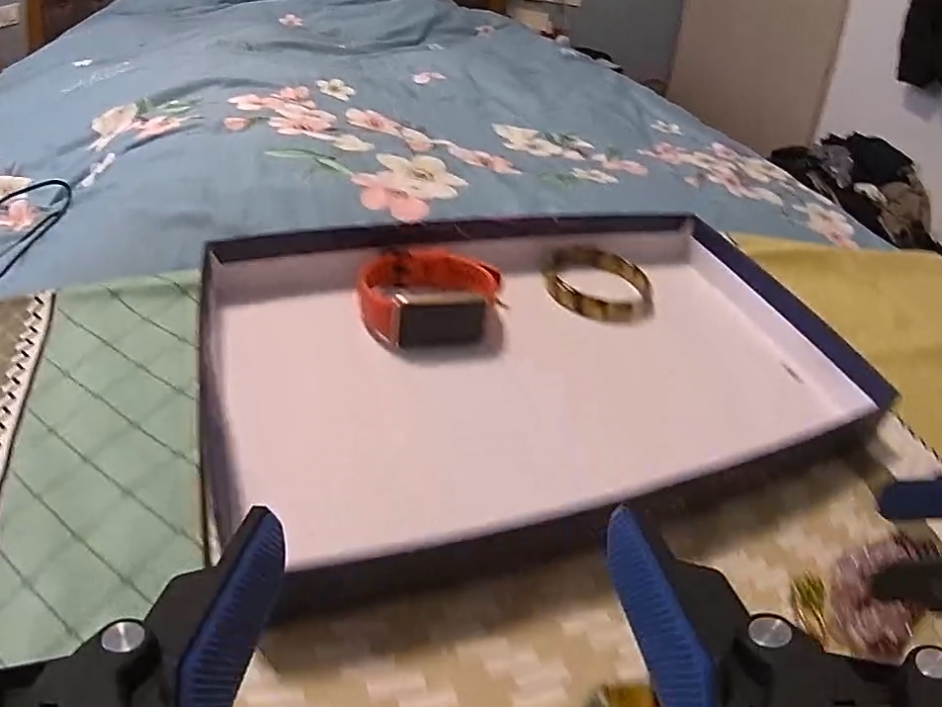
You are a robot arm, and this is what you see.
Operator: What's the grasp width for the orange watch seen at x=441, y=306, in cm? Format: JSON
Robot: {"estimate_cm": 6}
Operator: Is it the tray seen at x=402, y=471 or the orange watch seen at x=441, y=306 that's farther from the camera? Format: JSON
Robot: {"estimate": "orange watch"}
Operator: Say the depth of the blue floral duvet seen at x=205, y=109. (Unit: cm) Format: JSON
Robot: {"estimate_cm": 65}
